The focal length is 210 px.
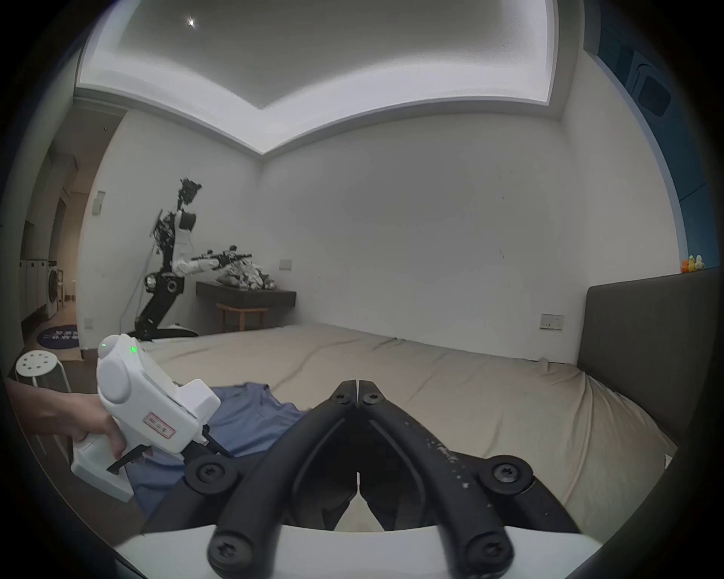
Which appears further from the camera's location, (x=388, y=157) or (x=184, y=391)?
(x=388, y=157)

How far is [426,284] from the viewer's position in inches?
54.18

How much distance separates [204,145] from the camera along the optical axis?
1.552 m

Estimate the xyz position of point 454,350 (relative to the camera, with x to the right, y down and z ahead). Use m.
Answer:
(0.586, 0.383, 1.250)

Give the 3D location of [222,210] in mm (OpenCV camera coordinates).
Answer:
(-1549, -879, 1937)

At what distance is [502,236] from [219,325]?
275.7cm

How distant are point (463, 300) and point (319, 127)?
2042mm

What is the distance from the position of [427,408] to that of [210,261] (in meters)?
1.523

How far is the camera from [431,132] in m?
1.350

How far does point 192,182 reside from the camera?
1161 mm

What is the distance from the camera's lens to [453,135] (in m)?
1.274

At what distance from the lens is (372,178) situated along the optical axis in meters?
1.575

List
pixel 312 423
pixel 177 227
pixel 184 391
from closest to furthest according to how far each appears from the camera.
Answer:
1. pixel 312 423
2. pixel 184 391
3. pixel 177 227

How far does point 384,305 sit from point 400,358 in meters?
0.524

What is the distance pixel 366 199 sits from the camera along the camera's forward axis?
62.84 inches

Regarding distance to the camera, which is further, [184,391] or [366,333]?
[366,333]

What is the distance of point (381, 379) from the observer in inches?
30.35

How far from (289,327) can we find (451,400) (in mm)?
1157

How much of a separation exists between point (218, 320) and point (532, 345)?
9.363ft

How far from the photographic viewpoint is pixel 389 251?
1.500m

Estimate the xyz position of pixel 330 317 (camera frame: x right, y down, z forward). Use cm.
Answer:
(-25.7, 22.1, 171.0)

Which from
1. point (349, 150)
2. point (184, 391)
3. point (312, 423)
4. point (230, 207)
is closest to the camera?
point (312, 423)

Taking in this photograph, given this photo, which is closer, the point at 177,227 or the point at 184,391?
the point at 184,391
